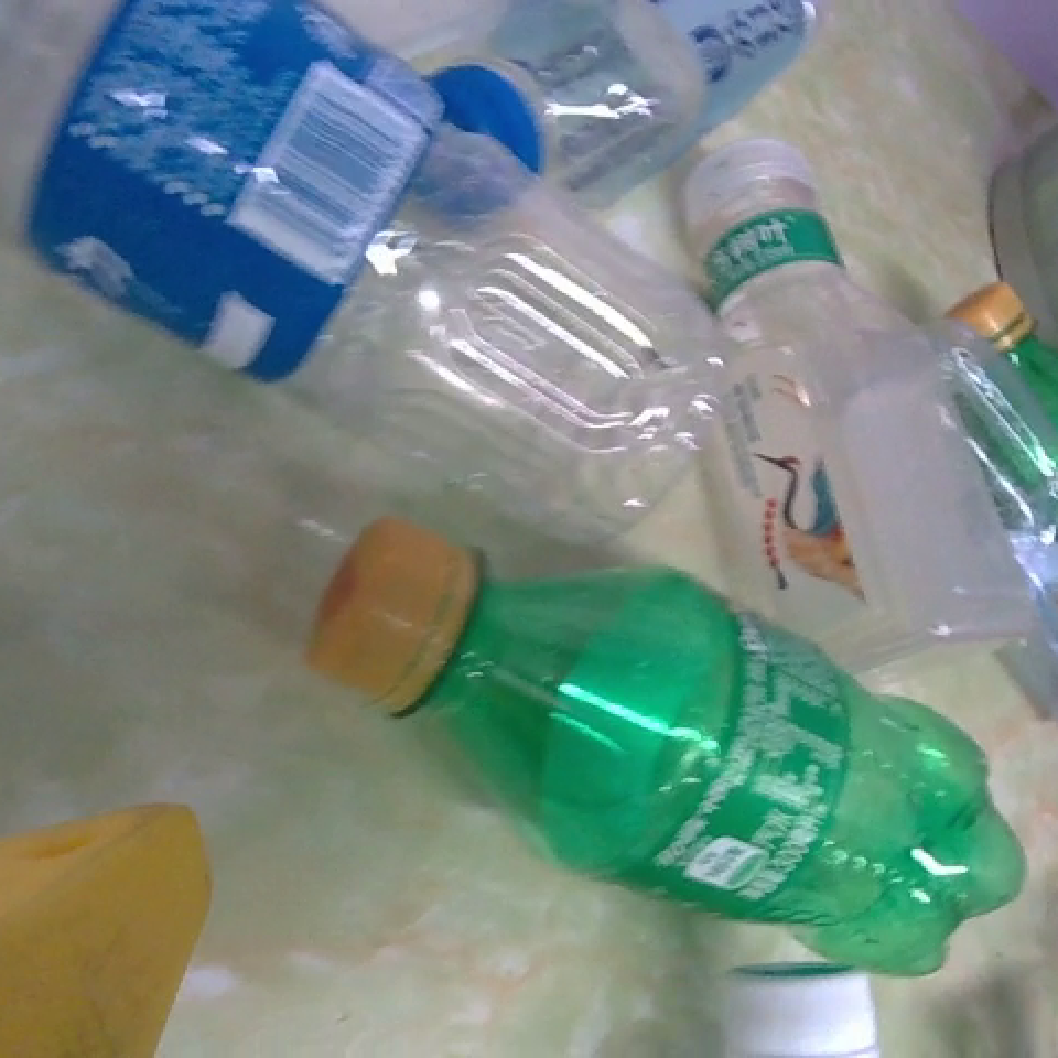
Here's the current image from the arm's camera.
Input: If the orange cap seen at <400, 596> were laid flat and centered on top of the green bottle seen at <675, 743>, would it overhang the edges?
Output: no
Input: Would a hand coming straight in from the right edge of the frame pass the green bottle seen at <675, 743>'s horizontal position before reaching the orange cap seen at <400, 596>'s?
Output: yes
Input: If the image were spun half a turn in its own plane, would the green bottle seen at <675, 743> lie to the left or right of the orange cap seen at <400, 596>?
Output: left
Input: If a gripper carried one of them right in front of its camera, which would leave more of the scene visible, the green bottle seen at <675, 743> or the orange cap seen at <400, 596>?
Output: the orange cap
